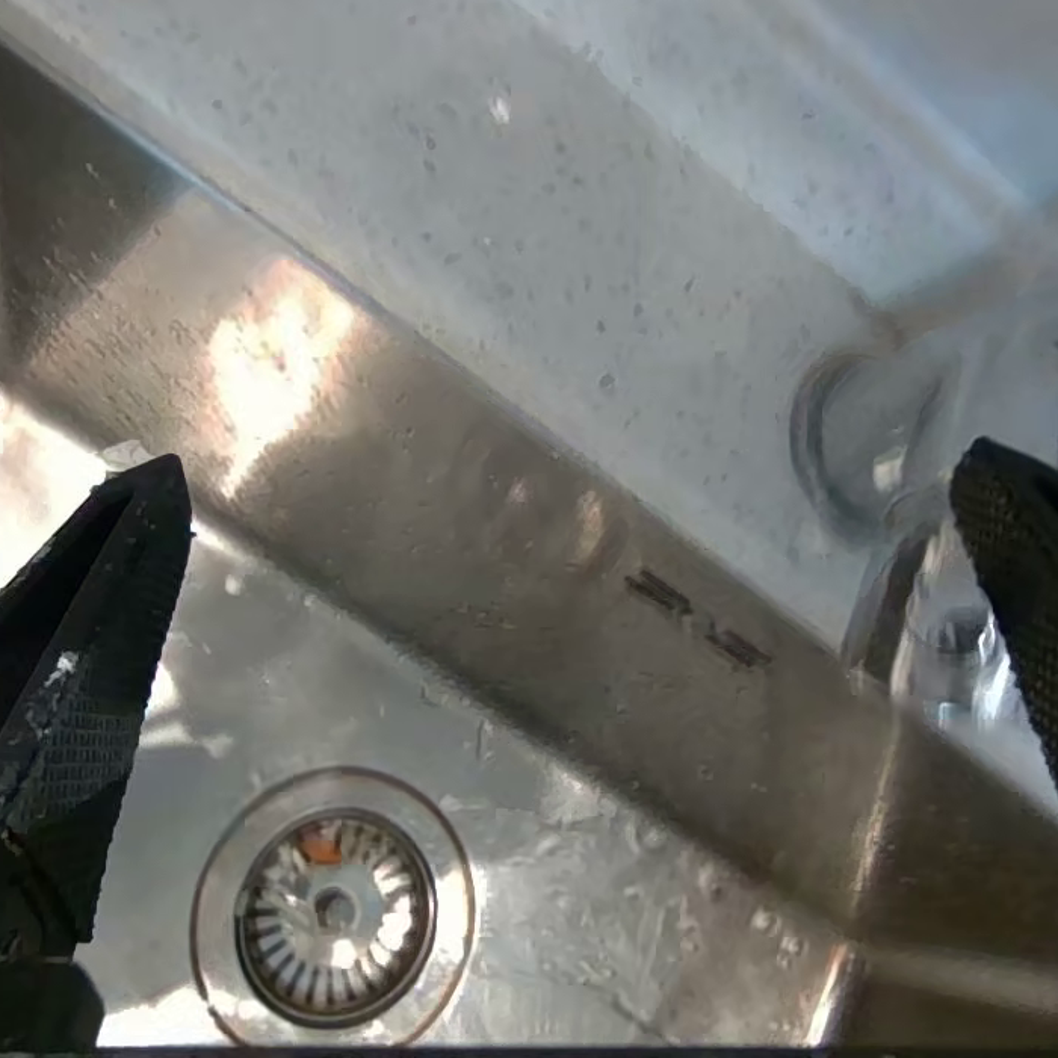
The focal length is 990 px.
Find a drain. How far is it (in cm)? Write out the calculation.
Location: (336, 889)
Edges: (195, 906), (472, 906)
Size in pixels = 472 − 195 = 277 px
Actual size ≈ 11.5 cm
Distance from the camera = focal length × actual size / size in pixels = 990 × 11.5 / 277 = 41.1 cm
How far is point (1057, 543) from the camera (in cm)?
9.5
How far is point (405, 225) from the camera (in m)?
0.232
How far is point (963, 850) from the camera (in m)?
0.334
